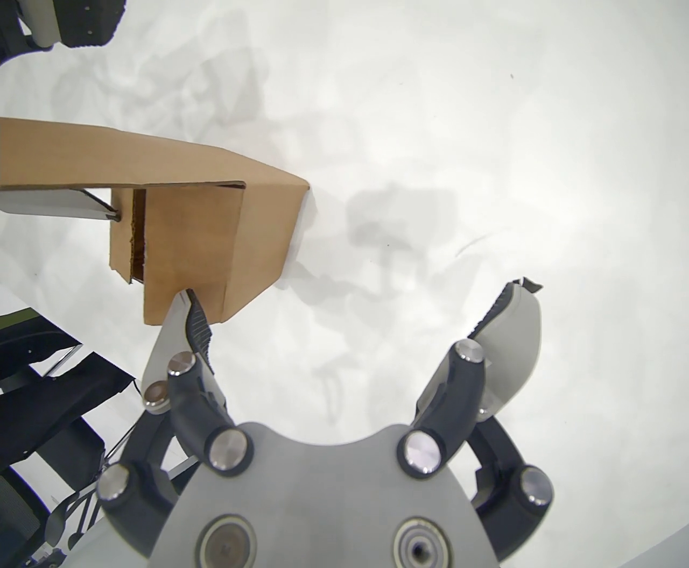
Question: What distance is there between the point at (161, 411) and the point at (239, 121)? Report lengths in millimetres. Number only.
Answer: 189

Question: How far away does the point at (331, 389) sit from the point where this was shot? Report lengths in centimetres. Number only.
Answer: 23.7

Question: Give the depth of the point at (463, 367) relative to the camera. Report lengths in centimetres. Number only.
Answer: 7.5

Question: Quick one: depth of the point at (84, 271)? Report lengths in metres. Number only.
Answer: 0.282

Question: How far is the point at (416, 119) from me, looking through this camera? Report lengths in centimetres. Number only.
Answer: 15.7

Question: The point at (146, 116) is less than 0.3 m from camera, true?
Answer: Yes

